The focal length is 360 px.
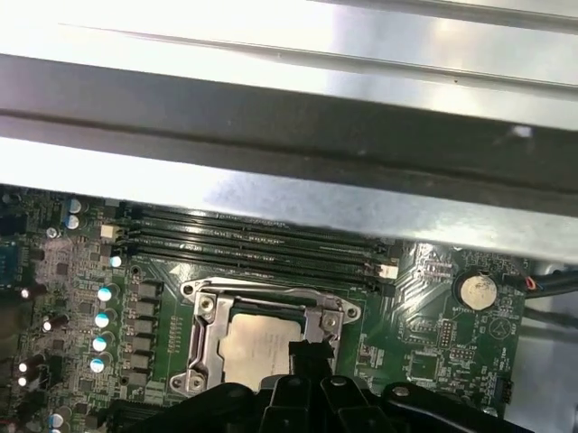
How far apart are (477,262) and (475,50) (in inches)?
4.69

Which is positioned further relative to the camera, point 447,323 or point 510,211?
point 447,323

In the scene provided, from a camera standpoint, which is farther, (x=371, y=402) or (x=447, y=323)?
(x=447, y=323)

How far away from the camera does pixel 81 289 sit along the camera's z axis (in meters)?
0.209

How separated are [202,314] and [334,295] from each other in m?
0.076

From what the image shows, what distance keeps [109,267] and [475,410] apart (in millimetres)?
193

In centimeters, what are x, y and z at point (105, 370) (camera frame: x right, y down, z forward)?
(-11.0, 8.9, 21.1)

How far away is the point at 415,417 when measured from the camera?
0.331 feet

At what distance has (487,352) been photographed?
0.676 ft

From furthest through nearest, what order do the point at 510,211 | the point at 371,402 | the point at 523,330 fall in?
1. the point at 523,330
2. the point at 371,402
3. the point at 510,211

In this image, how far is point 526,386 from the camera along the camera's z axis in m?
0.221

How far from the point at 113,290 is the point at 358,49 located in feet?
0.644

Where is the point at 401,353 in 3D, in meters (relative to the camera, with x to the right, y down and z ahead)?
(0.066, 0.077, 0.207)

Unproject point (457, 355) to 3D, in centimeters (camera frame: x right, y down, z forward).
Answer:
(9.8, 7.9, 20.6)

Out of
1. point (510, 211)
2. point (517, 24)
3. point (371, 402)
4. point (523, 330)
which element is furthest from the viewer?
point (523, 330)

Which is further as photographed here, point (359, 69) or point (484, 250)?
point (359, 69)

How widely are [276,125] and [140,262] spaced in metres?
0.182

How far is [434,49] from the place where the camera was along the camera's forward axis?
198 millimetres

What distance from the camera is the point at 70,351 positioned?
211mm

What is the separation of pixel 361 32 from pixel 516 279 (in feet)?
0.541

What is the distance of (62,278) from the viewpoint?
209 millimetres

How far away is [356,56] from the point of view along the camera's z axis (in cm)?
20.1

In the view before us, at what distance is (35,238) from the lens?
209 millimetres
